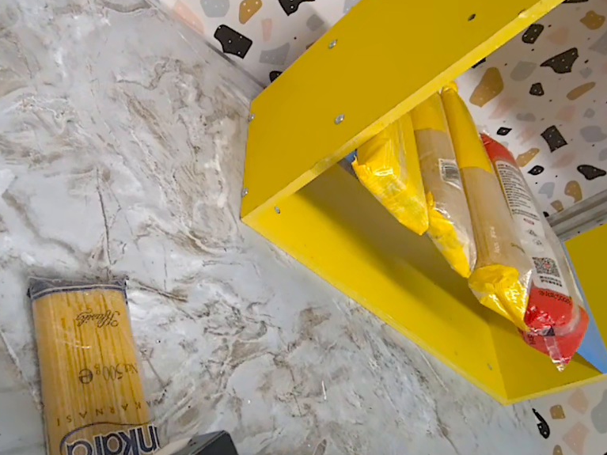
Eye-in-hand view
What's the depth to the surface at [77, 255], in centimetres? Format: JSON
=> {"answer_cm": 40.1}
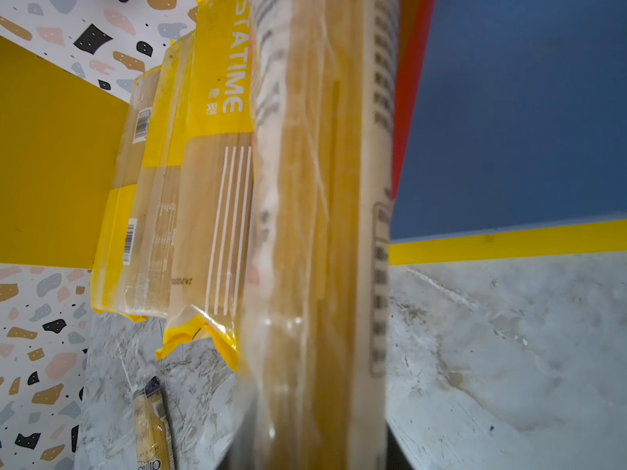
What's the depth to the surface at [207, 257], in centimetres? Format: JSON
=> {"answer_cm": 16.8}
